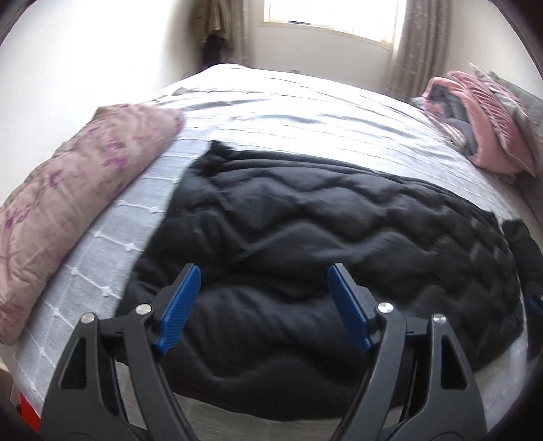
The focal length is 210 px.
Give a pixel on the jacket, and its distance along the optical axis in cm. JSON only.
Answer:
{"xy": [322, 221], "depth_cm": 19.5}

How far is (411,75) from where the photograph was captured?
142.3 centimetres

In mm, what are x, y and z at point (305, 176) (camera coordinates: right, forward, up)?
(51, 244, 46)

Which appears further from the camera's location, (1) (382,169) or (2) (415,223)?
(1) (382,169)

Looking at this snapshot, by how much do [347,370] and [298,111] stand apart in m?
0.624

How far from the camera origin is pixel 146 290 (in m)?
0.150

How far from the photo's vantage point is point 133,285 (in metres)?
0.149

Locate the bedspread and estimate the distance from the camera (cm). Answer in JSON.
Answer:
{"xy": [112, 237], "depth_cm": 24.3}

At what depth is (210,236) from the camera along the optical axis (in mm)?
184

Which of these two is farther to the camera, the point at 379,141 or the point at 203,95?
the point at 203,95

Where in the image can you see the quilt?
[68,183]

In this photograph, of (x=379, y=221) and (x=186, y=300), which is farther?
(x=379, y=221)

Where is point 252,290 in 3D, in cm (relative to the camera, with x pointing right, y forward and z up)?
(-0.8, 16.0, -6.1)

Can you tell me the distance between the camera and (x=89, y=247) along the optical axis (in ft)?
0.746

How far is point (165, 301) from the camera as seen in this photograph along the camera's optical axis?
7.7 cm

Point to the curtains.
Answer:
(413,57)

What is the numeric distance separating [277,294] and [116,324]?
124mm

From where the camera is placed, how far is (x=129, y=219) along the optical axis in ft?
0.859

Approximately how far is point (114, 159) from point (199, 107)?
1.286 ft

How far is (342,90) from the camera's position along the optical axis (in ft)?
2.906

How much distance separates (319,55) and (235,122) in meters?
2.127
